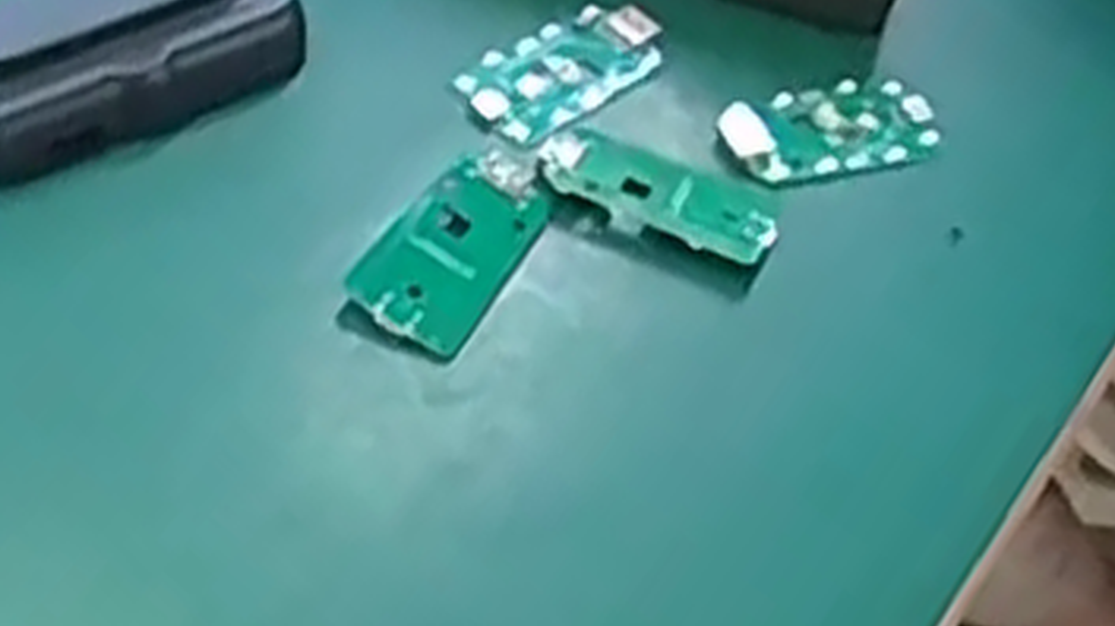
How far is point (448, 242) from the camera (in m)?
0.452
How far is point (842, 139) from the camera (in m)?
0.502
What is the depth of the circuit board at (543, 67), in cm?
51.0
